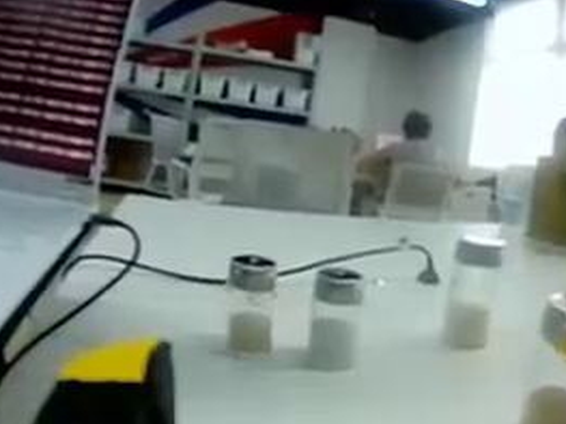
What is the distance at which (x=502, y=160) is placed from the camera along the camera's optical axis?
3.767m

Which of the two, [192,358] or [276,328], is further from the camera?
[276,328]

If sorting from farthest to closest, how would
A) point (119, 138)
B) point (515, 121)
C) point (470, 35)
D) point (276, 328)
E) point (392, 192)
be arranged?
point (119, 138)
point (470, 35)
point (515, 121)
point (392, 192)
point (276, 328)

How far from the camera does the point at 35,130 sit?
0.372 metres

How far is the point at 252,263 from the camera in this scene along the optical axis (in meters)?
0.421

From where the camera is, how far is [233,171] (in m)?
1.780

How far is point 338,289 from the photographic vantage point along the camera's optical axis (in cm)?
40.0

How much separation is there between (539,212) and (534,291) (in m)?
0.619

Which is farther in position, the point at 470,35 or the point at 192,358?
the point at 470,35

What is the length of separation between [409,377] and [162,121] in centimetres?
341.3

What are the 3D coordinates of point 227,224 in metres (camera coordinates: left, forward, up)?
(0.130, 1.033, -0.031)

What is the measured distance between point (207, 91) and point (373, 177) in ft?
8.760

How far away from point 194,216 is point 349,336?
2.328 ft

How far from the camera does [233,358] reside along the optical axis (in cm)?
41.8

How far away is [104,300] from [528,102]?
3927 millimetres

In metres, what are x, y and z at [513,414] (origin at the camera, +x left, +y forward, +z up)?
(-0.181, 0.321, -0.182)

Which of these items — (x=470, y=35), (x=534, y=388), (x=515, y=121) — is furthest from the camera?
(x=470, y=35)

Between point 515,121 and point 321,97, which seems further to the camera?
point 321,97

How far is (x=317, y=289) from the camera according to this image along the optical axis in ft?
1.342

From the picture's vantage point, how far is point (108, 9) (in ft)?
1.274

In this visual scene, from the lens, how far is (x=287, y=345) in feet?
1.505

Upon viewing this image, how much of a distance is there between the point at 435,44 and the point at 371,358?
551.1 centimetres

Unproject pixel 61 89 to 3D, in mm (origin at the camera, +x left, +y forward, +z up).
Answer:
(217, 378, 102)
